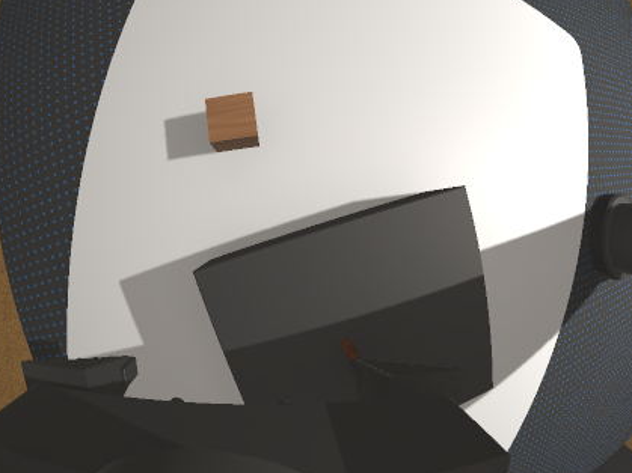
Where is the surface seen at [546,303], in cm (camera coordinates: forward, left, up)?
(24.7, -21.7, -5.4)

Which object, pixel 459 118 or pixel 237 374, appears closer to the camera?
pixel 237 374

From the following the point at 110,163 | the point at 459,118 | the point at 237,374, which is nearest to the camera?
the point at 237,374

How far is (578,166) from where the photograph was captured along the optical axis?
24.7 centimetres

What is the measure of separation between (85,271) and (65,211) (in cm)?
4.8

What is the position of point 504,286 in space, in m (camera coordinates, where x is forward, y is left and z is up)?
(0.237, -0.157, -0.037)

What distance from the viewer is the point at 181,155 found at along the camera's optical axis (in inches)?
7.82

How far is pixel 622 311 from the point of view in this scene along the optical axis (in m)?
0.27

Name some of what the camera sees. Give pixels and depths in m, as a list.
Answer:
- box (358, 294): 0.163 m
- block (231, 122): 0.175 m

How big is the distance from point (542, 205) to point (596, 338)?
0.19 metres

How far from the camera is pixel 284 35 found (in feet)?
0.67

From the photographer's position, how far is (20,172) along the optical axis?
179 mm

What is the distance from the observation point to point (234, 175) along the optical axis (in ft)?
0.67

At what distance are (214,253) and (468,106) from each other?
0.22 meters

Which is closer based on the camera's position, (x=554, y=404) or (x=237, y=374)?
(x=237, y=374)

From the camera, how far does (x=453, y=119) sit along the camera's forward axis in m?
0.22

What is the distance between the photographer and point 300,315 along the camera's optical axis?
0.16 metres

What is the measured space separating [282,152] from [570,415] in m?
0.43
